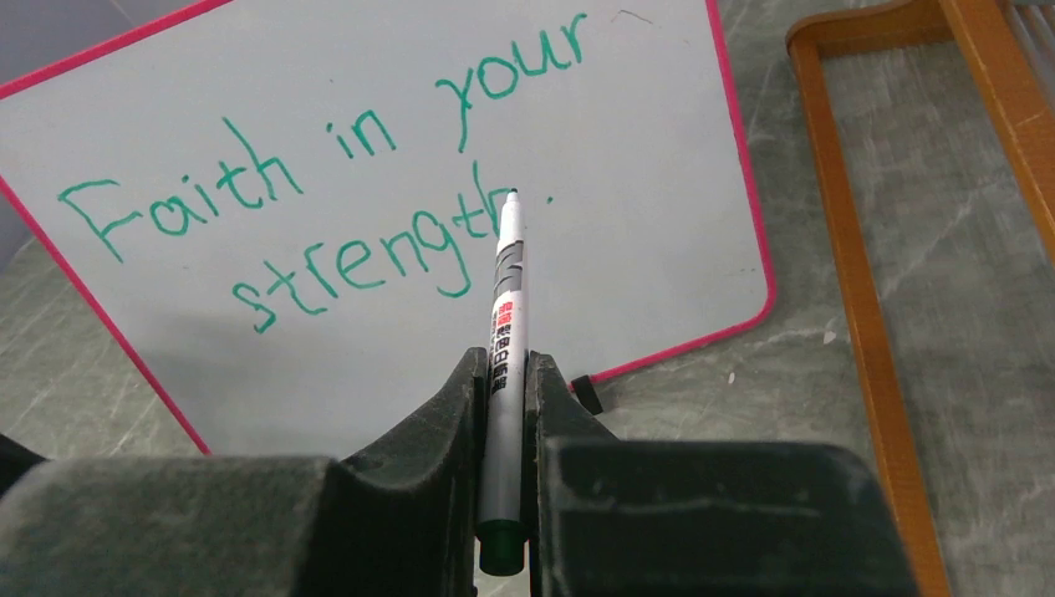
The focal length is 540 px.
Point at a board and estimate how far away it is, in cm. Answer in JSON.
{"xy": [265, 158], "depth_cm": 31.2}
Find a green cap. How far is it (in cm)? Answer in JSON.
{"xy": [499, 534], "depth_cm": 9.8}
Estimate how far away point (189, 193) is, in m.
0.317
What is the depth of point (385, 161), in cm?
31.6
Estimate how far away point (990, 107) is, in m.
0.265
